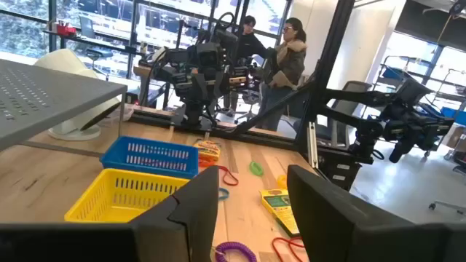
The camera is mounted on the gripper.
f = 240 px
- Does the yellow basket @ 124,192 have to move left or right to be centred horizontally in the picture?
= right
- Is the blue bin @ 138,155 currently positioned right of the claw? Reply YES or NO.
= NO
